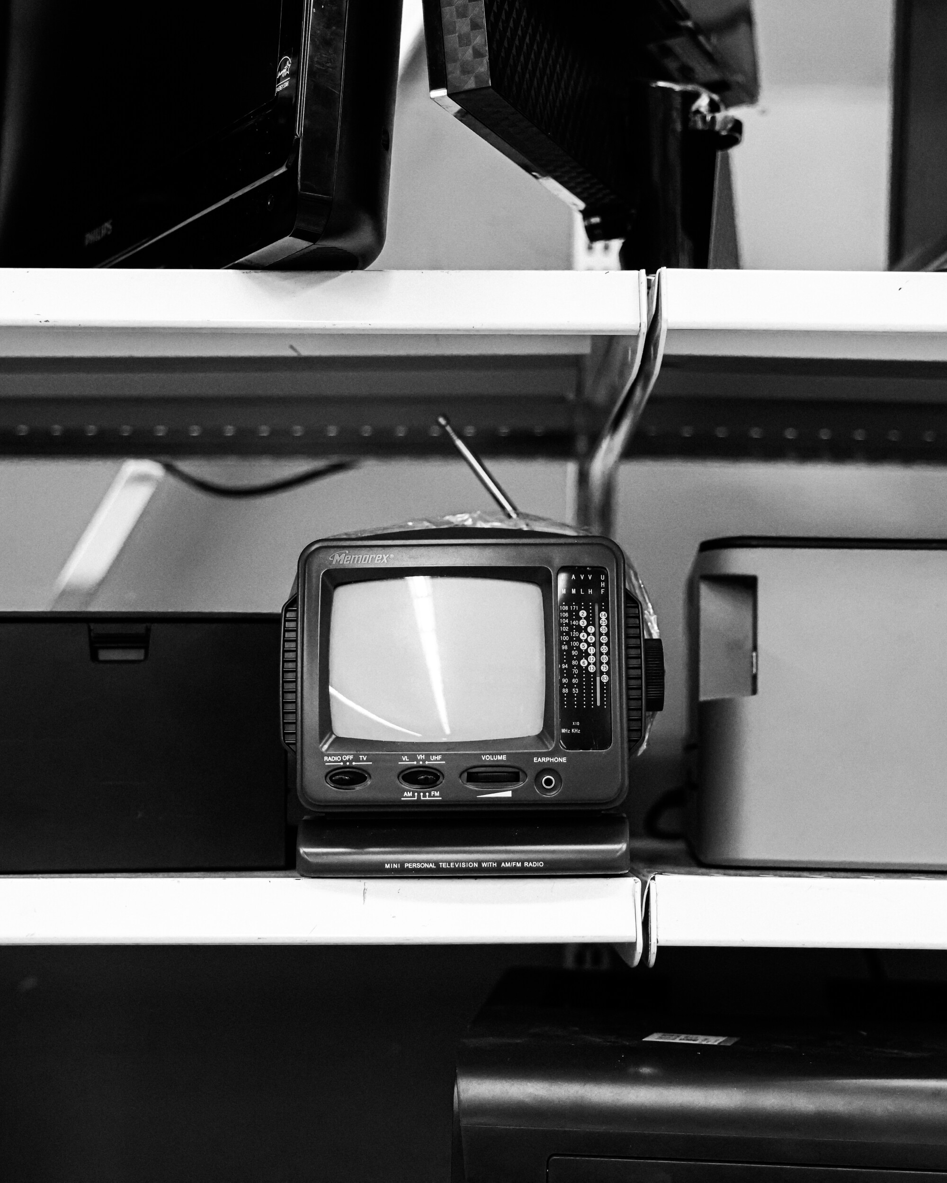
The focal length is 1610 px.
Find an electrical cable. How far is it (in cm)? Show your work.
Position in the image: (258, 489)
Edges: (168, 474), (355, 465)
Size in pixels = √((355 - 168)² + (474 - 465)²) = 187 px
Physical size ≈ 11.6 cm
Distance = focal length · physical size / size in pixels = 1610 · 11.6 / 187 = 99.9 cm
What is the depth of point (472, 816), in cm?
72.2
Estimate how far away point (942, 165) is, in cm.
82.3
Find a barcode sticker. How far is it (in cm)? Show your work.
Position in the image: (690, 1039)
Edges: (644, 1037), (737, 1040)
Size in pixels = √((737 - 644)² + (1040 - 1037)²) = 93 px
Physical size ≈ 4.2 cm
Distance = focal length · physical size / size in pixels = 1610 · 4.2 / 93 = 72.7 cm
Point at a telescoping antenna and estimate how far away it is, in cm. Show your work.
Position in the image: (479, 470)
Edges: (438, 415), (515, 517)
Size in pixels = √((515 - 438)² + (517 - 415)²) = 128 px
Physical size ≈ 7.0 cm
Distance = focal length · physical size / size in pixels = 1610 · 7.0 / 128 = 88.0 cm
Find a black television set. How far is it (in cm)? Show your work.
Position in the image: (464, 672)
Edges: (283, 672), (663, 668)
Size in pixels = √((663 - 283)² + (672 - 668)²) = 380 px
Physical size ≈ 17.0 cm
Distance = focal length · physical size / size in pixels = 1610 · 17.0 / 380 = 72.0 cm
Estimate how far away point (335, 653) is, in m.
0.721
